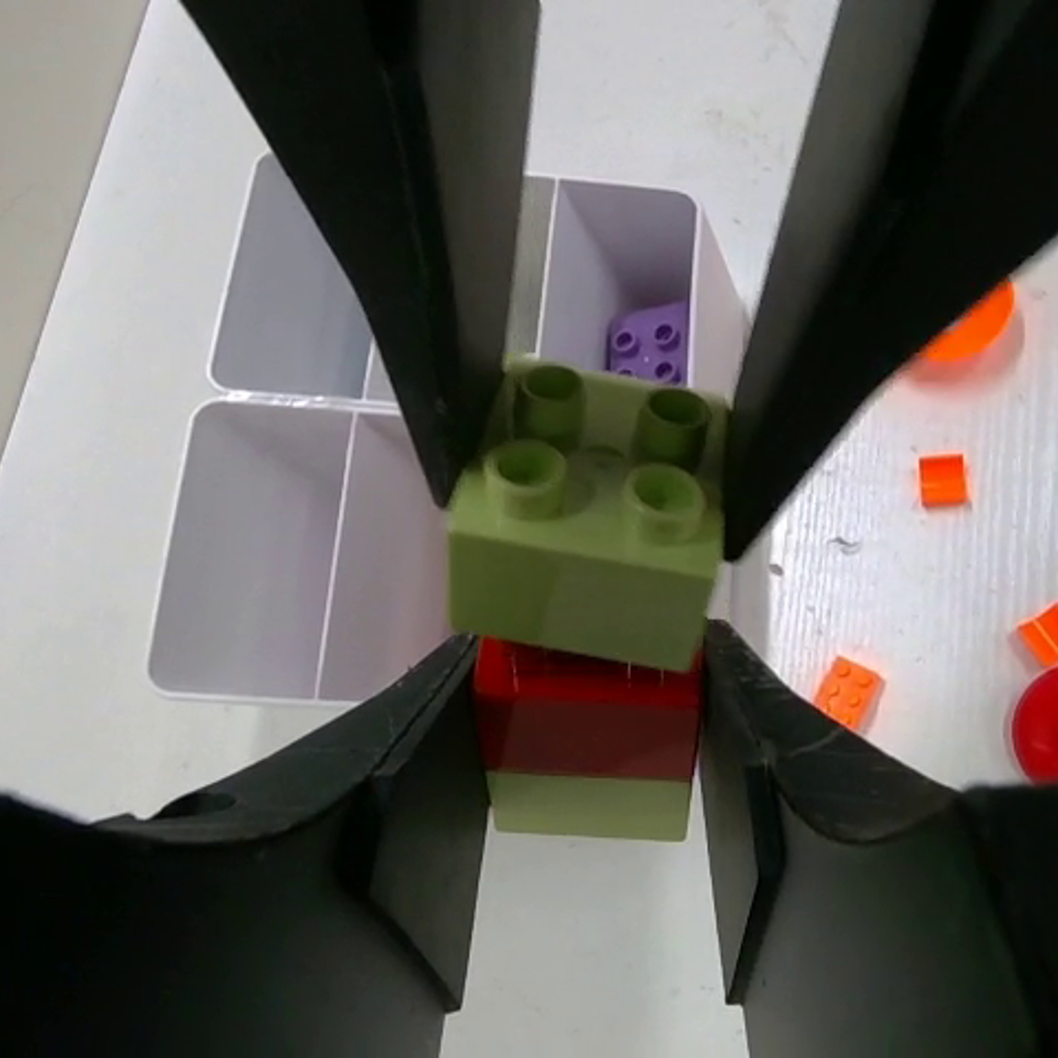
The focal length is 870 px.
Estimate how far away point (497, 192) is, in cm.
9.6
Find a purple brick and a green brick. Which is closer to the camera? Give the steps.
Purple brick: at (646, 342), depth ≈ 33.0 cm
Green brick: at (587, 505), depth ≈ 10.3 cm
Compare the depths: 10.3 < 33.0
Closer: green brick
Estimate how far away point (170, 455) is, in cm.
47.3
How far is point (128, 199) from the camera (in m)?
0.552
